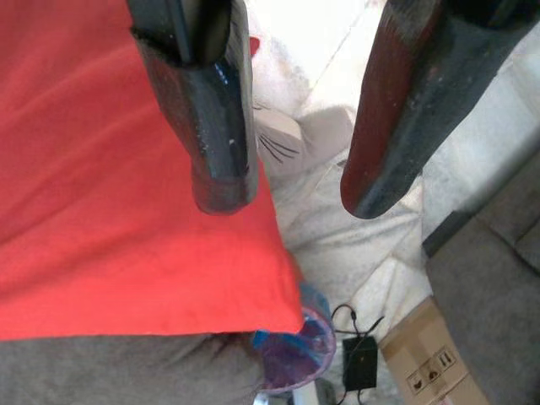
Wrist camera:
Prompt: How far does the point at (286, 35) sit from the point at (268, 27)?
a: 12.7 cm b: 3.8 cm c: 2.1 cm d: 6.9 cm
Response: b

Prompt: How far does the camera sit from the point at (342, 315)?
a: 180.7 cm b: 98.9 cm c: 54.2 cm
Response: b

Prompt: the point at (182, 258) or the point at (268, 27) nearer to camera
a: the point at (268, 27) b: the point at (182, 258)
Response: b

Prompt: How much is the distance from the point at (321, 37) to the point at (277, 138)?
a: 22.8 cm b: 48.8 cm
Response: a

Prompt: The point at (524, 353) vs the point at (321, 37): is the first one nearer the camera?
a: No b: Yes
Response: b

Prompt: How long would a straight line from the point at (342, 315) to the point at (524, 353) be?
a: 49.4 cm b: 7.1 cm c: 25.8 cm d: 13.5 cm
Response: a

